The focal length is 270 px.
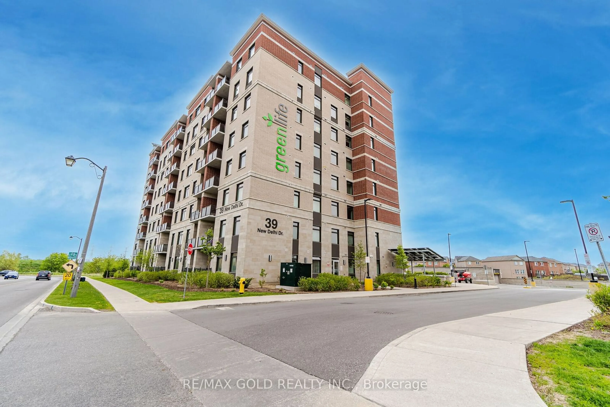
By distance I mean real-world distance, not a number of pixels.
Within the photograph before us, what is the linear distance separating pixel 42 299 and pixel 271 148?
1932 cm

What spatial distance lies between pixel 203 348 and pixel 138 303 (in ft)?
31.6

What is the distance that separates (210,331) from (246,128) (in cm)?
2332

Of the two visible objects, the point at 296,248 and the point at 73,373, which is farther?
the point at 296,248

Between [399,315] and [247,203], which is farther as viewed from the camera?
[247,203]

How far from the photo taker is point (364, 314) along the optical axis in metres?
10.2

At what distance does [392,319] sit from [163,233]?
42.5 meters

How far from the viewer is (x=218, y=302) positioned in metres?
12.8

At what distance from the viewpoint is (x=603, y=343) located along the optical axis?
5.84 metres

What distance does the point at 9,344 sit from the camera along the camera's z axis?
19.2 feet

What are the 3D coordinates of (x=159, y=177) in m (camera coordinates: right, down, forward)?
(-28.53, -5.16, 53.69)

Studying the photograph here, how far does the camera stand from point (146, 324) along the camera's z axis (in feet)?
27.2

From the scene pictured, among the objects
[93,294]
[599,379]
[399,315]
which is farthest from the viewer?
[93,294]

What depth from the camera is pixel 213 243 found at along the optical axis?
28172 mm

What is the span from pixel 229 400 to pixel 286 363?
4.84 ft

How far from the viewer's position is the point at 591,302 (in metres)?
14.4

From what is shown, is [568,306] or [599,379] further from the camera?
[568,306]

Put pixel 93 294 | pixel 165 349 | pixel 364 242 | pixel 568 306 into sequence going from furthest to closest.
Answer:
pixel 364 242 → pixel 93 294 → pixel 568 306 → pixel 165 349

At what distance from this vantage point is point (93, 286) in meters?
25.7

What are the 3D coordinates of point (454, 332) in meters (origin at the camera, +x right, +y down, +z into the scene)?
(3.79, 3.26, 6.96)

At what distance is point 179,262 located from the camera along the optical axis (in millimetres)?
35281

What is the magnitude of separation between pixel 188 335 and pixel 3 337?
4271 millimetres

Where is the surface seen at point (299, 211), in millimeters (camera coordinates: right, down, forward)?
(-602, 835, 27734)
